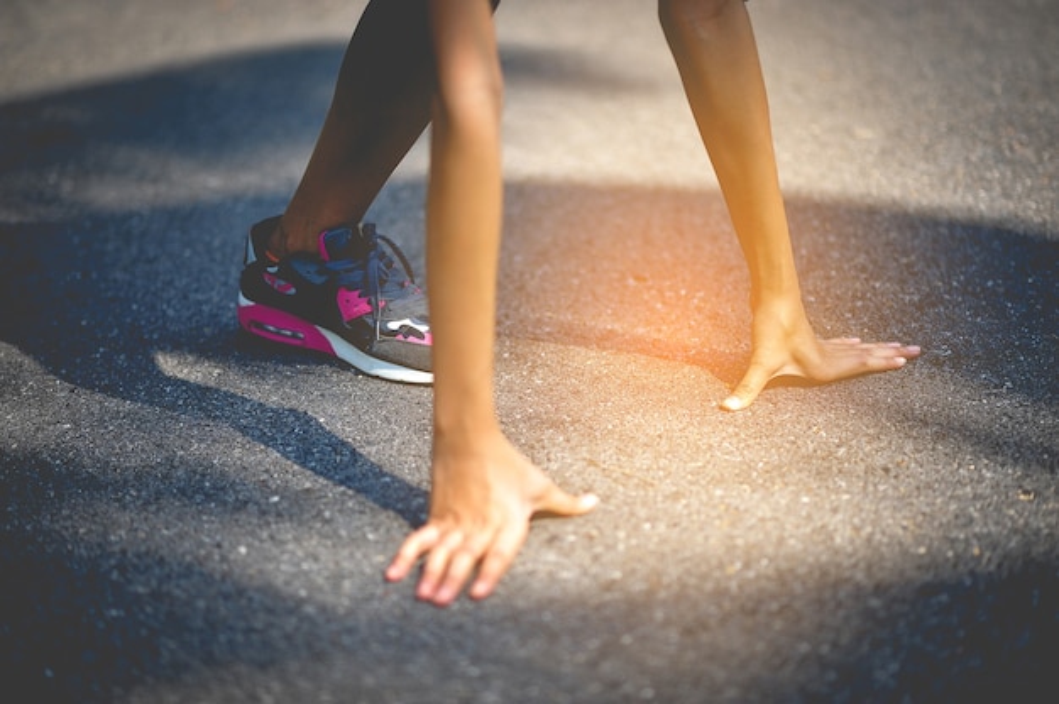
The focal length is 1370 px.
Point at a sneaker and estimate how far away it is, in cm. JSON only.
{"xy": [340, 302], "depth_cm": 143.7}
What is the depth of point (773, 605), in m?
1.135
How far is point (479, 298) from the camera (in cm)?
113.4
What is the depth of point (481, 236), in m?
1.126
